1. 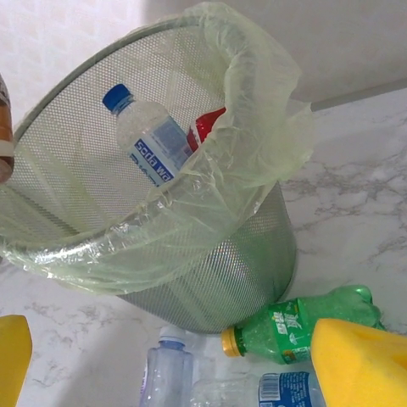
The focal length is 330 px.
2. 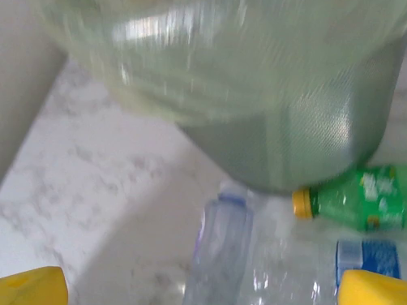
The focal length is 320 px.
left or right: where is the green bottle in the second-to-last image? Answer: Right.
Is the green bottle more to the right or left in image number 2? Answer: Right.
